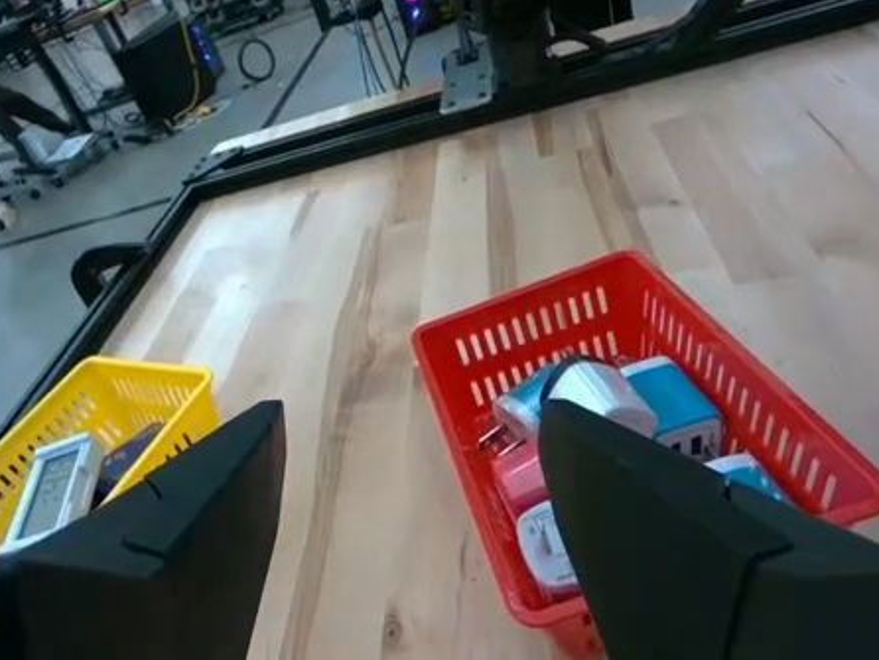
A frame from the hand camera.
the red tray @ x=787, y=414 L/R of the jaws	Right
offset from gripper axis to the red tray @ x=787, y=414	130 mm to the right, then 47 mm down
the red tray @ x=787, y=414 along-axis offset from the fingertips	87 mm
